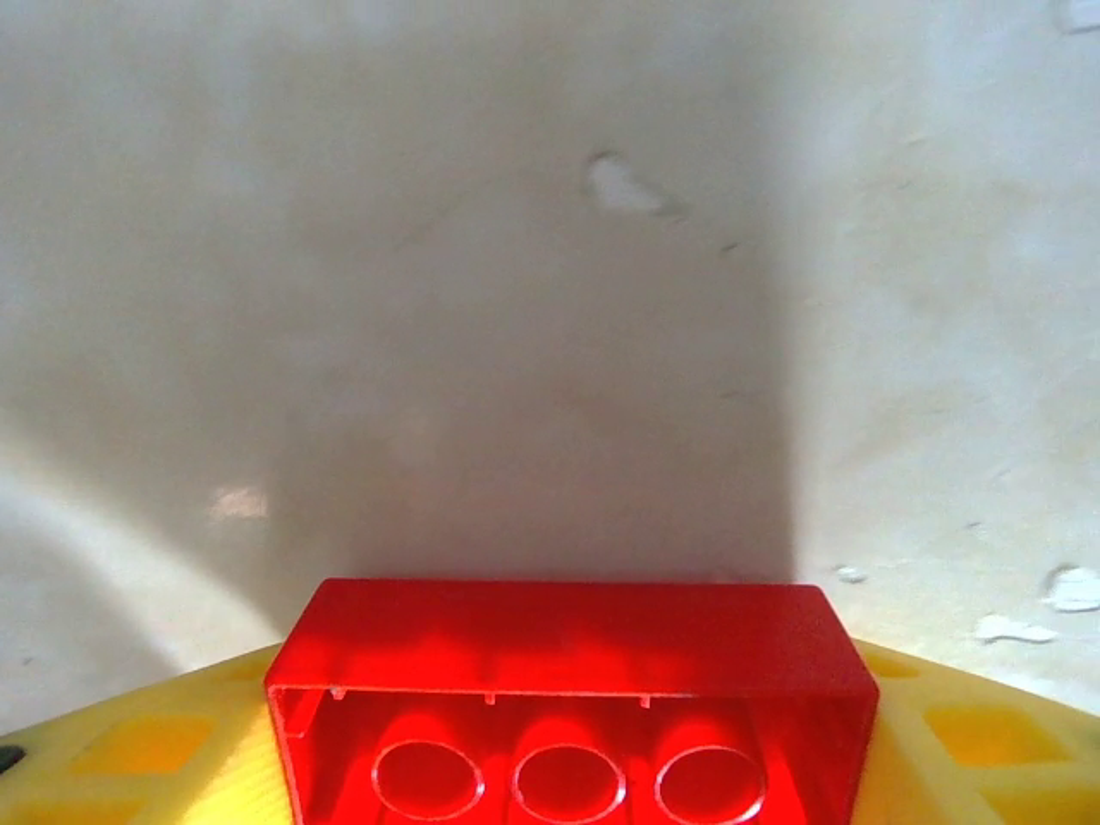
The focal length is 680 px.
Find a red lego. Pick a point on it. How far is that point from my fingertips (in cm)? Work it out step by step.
Where the fingertips would meet: at (554, 675), depth ~ 9.3 cm
Red lego: at (464, 703), depth ~ 7.8 cm
Forward = object depth - fingertip depth = 7.8 - 9.3 = -1.5 cm
Right of the fingertips ~ -1.0 cm
Down from the fingertips ~ -0.3 cm
Total distance = sqrt(forward**2 + right**2 + down**2) = sqrt((-1.5)**2 + (-1.0)**2 + (-0.3)**2) = 1.8 cm
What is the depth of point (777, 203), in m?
0.076
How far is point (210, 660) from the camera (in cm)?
9.8
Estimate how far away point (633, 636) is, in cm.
8.0
